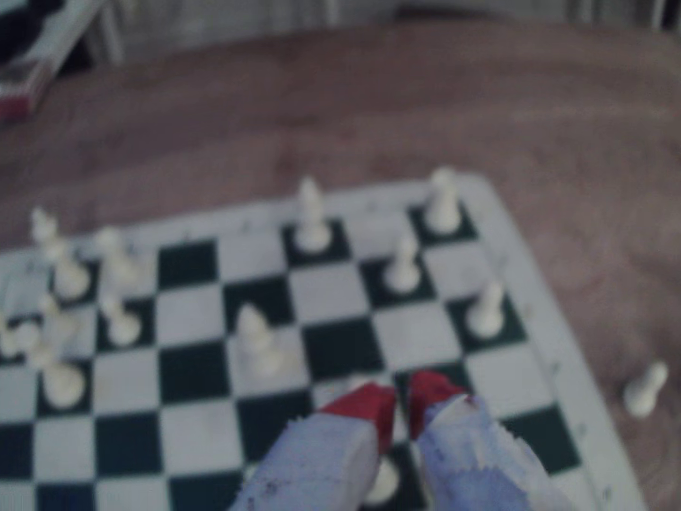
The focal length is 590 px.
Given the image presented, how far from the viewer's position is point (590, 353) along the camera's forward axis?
272mm

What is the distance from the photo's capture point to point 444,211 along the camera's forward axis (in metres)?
0.33

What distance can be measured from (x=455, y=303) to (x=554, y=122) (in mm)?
203

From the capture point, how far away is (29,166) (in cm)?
39.5

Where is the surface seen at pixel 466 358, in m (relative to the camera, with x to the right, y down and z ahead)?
(0.060, 0.050, 0.273)

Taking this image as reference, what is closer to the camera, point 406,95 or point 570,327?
point 570,327

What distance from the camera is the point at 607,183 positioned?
14.35 inches

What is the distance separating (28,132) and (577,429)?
0.47 meters

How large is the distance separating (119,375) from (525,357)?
7.94 inches

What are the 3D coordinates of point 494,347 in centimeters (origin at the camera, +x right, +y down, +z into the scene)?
(7.6, 4.5, 27.7)

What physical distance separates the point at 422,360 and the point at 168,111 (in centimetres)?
28.6

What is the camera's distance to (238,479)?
232mm

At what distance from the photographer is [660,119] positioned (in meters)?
0.43

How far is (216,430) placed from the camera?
249 mm

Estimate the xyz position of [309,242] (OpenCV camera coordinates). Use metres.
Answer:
(-0.017, -0.007, 0.321)

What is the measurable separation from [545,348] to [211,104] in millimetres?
306

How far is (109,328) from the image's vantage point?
287 mm

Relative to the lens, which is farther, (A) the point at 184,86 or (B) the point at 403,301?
(A) the point at 184,86

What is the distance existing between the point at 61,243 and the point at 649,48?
61.1 cm

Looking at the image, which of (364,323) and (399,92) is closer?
(364,323)

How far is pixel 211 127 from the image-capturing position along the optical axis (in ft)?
1.35
